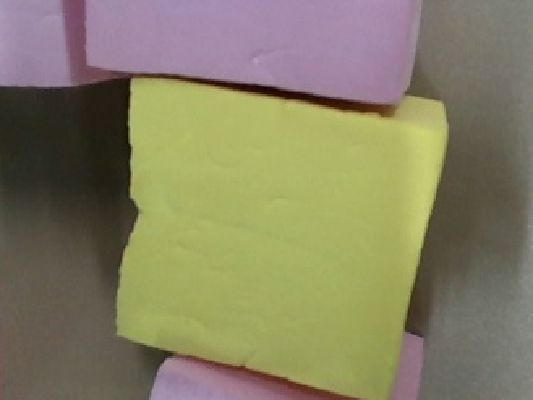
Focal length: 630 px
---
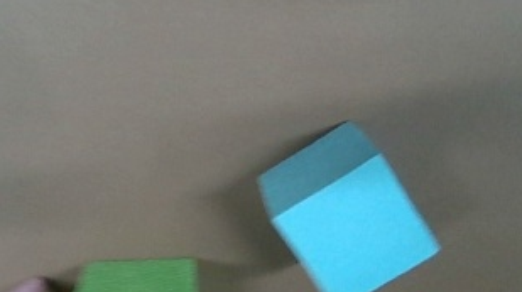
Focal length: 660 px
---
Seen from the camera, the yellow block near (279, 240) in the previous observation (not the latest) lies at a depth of 125 millimeters.
